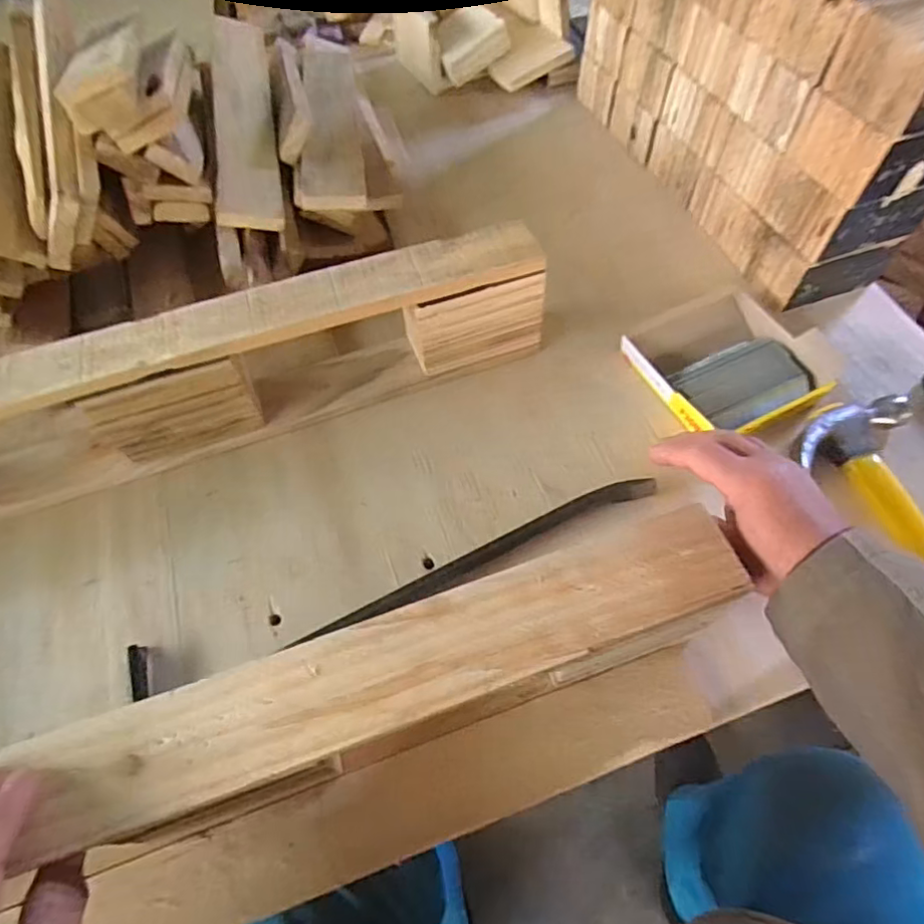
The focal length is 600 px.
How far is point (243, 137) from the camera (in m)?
0.649
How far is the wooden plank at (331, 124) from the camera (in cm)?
69.0
